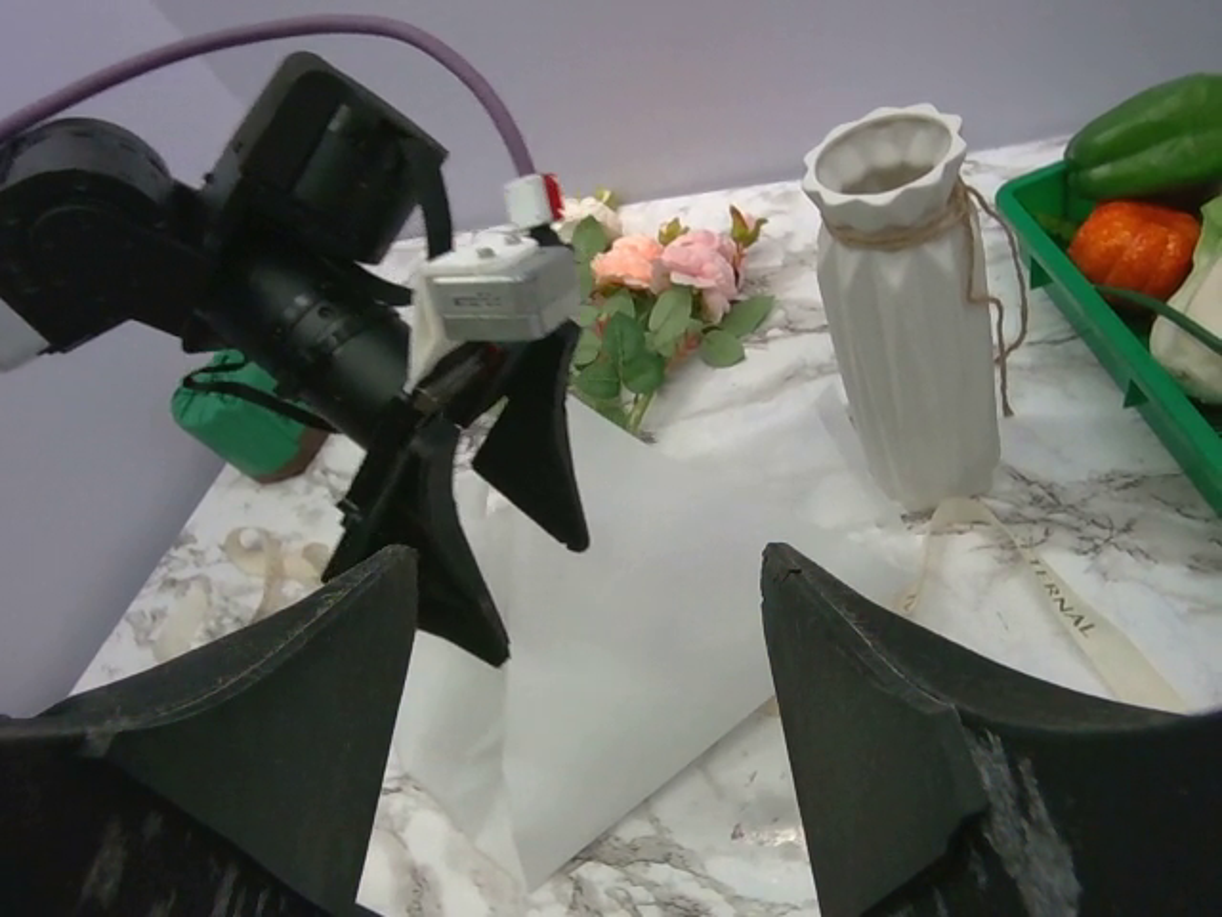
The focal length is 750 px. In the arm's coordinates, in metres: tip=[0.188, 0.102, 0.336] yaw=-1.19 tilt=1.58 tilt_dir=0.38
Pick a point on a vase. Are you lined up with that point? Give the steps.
Vase: pixel (902, 253)
Going straight down, the gripper lands at: (861, 884)
Offset right in the picture ~ 0.098 m
Offset up in the picture ~ 0.204 m
Picture right, in the arm's axes = (cos(yaw), sin(yaw)) = (cos(-1.19), sin(-1.19)) = (0.372, -0.928)
Picture up, in the arm's axes = (-sin(yaw), cos(yaw)) = (0.928, 0.372)
Move = offset right * picture right + offset up * picture up = 0.098 * (0.372, -0.928) + 0.204 * (0.928, 0.372) = (0.226, -0.015) m
Target = tip + move = (0.188, 0.102) + (0.226, -0.015) = (0.414, 0.087) m
Length of the move = sqrt(0.226**2 + (-0.015)**2) = 0.226 m
Lined up (within 0.02 m)? 0.226 >= 0.02, so no
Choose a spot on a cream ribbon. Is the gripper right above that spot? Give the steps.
Cream ribbon: pixel (1121, 667)
Going straight down, the gripper lands at: (861, 884)
Offset right in the picture ~ 0.153 m
Offset up in the picture ~ 0.086 m
Picture right, in the arm's axes = (cos(yaw), sin(yaw)) = (cos(-1.19), sin(-1.19)) = (0.372, -0.928)
Picture up, in the arm's axes = (-sin(yaw), cos(yaw)) = (0.928, 0.372)
Move = offset right * picture right + offset up * picture up = 0.153 * (0.372, -0.928) + 0.086 * (0.928, 0.372) = (0.137, -0.110) m
Target = tip + move = (0.188, 0.102) + (0.137, -0.110) = (0.325, -0.008) m
Length of the move = sqrt(0.137**2 + (-0.110)**2) = 0.176 m
Lined up (within 0.02 m)? 0.176 >= 0.02, so no
